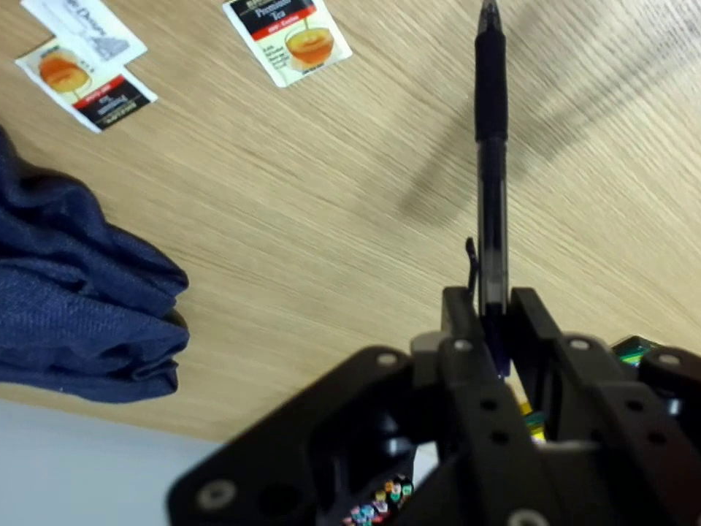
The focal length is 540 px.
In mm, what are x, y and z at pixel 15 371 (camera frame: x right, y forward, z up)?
(-305, 515, -99)

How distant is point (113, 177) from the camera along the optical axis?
430 mm

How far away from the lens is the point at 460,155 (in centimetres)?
41.6

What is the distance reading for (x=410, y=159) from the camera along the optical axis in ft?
1.371

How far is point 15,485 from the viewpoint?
2.296ft

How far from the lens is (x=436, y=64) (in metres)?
0.353

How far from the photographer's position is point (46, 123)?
390 millimetres

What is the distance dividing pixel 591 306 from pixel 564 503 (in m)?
0.563

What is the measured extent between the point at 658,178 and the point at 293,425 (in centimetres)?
44.3

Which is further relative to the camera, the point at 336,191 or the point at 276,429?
the point at 336,191

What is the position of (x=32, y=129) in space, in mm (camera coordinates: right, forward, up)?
(-222, 395, 94)

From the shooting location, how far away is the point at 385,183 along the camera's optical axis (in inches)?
17.21

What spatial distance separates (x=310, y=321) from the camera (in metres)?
0.600

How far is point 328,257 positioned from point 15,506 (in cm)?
52.6

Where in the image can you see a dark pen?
(492, 109)

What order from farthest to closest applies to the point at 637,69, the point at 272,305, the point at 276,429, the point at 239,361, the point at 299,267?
the point at 239,361 → the point at 272,305 → the point at 299,267 → the point at 637,69 → the point at 276,429

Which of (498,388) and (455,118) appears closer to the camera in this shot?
(498,388)

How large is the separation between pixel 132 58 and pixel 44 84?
0.210 feet
